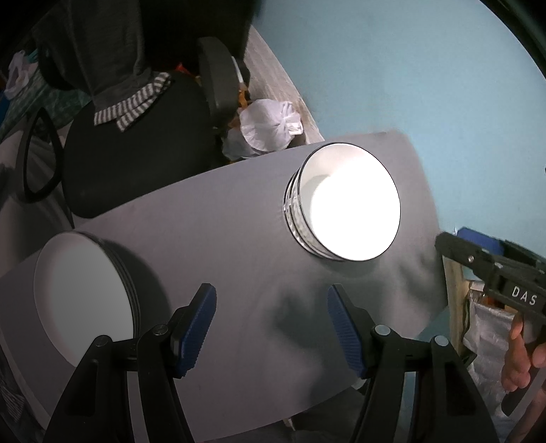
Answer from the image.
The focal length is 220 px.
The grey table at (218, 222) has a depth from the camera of 25 cm.
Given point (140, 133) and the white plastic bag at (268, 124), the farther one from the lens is the white plastic bag at (268, 124).
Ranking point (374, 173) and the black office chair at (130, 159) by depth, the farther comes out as the black office chair at (130, 159).
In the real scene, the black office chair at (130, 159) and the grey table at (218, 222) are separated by 37 cm, point to point.
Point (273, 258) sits 26 cm from the camera.
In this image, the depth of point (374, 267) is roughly 29 cm.
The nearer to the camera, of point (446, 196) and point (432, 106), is point (432, 106).
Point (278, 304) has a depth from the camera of 25 cm.
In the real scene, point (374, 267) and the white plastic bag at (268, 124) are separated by 54 cm, point to point.
